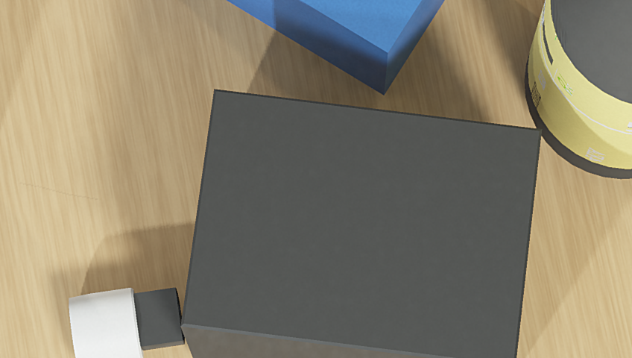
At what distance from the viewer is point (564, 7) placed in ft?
2.124

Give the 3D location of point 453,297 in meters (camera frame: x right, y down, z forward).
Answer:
(0.038, 0.033, 0.672)

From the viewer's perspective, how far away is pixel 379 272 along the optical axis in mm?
673

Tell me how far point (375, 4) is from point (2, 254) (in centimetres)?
13.9

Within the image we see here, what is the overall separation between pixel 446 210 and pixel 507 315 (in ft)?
0.111

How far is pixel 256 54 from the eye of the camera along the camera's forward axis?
2.479 ft

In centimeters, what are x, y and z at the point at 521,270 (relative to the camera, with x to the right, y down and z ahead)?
(5.7, 2.5, 67.3)

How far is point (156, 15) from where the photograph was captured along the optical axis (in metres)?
0.758

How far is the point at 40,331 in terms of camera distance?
0.738 m

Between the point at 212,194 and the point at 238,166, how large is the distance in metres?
0.011

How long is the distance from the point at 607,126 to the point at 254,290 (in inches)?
4.34

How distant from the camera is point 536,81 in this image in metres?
0.719

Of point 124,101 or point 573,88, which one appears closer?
point 573,88

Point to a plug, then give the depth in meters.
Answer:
(125, 322), 0.719 meters

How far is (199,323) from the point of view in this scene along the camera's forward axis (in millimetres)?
670

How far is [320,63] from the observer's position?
755mm
